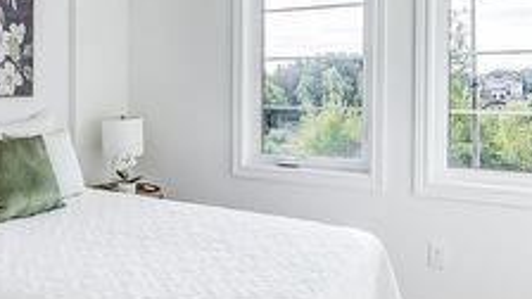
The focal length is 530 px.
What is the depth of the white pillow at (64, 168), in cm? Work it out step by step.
Edge pixels: (55, 130), (76, 195)
Physical size ≈ 34.4 cm
Size in the image = sqrt((76 - 55)^2 + (195 - 130)^2) = 68 px
Depth = focal length * physical size / size in the image = 530 * 34.4 / 68 = 268.1 cm
